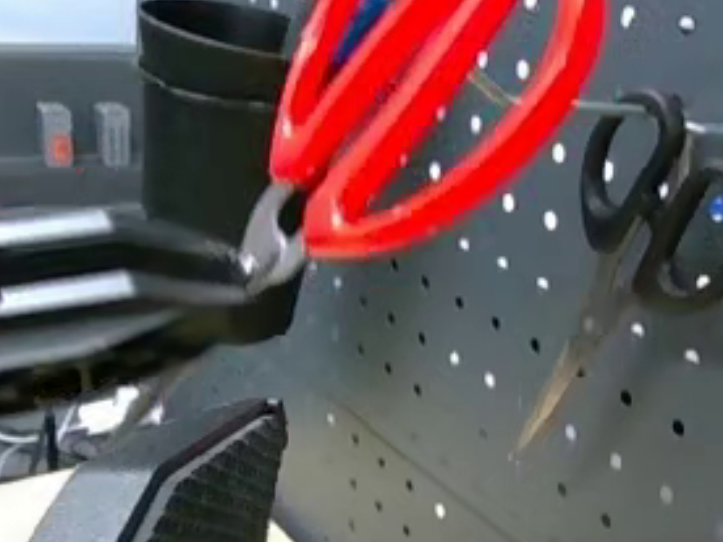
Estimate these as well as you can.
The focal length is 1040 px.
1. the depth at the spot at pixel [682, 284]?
The z-distance from the camera to the spot at pixel [682, 284] is 11.1 in.
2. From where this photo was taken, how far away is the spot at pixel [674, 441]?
The camera sees the spot at pixel [674, 441] at a depth of 11.8 in.
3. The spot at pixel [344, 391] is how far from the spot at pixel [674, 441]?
The 3D distance between the spot at pixel [674, 441] and the spot at pixel [344, 391] comes to 8.6 in.
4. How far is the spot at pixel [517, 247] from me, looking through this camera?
The range from the camera to the spot at pixel [517, 247] is 13.8 in.
